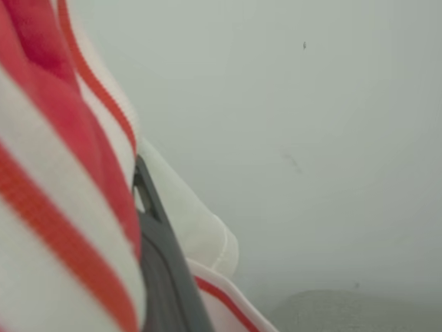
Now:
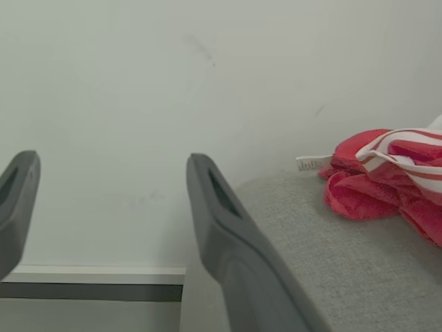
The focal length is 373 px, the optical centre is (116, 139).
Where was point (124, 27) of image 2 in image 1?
[228, 137]
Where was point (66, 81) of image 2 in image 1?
[174, 168]
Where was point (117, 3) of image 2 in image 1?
[225, 118]
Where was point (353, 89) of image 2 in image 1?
[439, 227]
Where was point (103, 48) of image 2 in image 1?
[209, 150]
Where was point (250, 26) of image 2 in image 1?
[340, 155]
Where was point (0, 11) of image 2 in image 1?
[135, 109]
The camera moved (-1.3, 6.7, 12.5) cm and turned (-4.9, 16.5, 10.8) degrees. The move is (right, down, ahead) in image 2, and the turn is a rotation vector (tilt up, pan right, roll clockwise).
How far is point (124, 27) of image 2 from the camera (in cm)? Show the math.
Same point in image 1: (228, 137)
Lens distortion: small
Corrected for the turn = (228, 137) rotated by (4.9, -16.5, -10.8) degrees = (113, 95)
Parallax in y = 95 − 27 = 68 px
Pixels from centre = 95 − 139 = -44 px
Depth = (focal length × move down − pixels from centre × move ahead) / parallax = (373 × 6.7 − (-44) × 12.5) / 68 = (2499.1 − (-550)) / 68 = 3049.1 / 68 = 44.8 cm
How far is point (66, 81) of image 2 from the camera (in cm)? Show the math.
Same point in image 1: (174, 168)
Lens distortion: small
Corrected for the turn = (174, 168) rotated by (4.9, -16.5, -10.8) degrees = (68, 135)
Parallax in y = 135 − 81 = 54 px
Pixels from centre = 135 − 139 = -4 px
Depth = (focal length × move down − pixels from centre × move ahead) / parallax = (373 × 6.7 − (-4) × 12.5) / 54 = (2499.1 − (-50)) / 54 = 2549.1 / 54 = 47.2 cm
